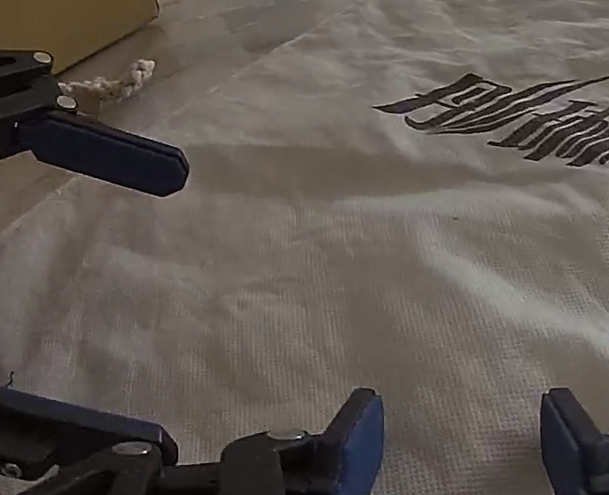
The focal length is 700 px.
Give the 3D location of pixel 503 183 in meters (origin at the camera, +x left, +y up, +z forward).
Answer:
(-0.070, 0.023, 0.241)

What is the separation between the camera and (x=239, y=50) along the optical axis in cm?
41.3

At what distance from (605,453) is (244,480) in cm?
5.6

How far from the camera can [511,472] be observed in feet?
0.512

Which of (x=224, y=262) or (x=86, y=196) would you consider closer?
(x=224, y=262)

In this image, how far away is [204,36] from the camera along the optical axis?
44.7 centimetres

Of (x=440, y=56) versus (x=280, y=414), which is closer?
(x=280, y=414)

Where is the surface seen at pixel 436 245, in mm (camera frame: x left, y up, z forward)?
(-42, 1, 223)

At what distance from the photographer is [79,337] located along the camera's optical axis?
0.780 feet

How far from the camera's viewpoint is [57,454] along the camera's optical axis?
147 millimetres

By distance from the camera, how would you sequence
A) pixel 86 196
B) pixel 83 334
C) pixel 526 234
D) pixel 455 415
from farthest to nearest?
pixel 86 196 > pixel 83 334 > pixel 526 234 > pixel 455 415

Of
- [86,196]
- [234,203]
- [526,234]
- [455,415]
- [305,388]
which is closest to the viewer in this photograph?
[455,415]

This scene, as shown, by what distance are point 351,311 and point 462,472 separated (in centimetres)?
6.7

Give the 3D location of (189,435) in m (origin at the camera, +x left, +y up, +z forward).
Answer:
(0.034, -0.052, 0.191)

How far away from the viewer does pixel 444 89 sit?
0.306 meters

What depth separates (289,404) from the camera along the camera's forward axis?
19.1 cm

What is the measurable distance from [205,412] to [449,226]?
3.89 inches

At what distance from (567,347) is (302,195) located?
123 mm

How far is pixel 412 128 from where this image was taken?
283 mm

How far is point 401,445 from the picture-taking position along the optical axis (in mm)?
171

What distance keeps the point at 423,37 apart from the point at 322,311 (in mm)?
203

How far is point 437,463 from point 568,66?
0.695 ft

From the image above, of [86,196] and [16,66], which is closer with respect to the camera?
[16,66]
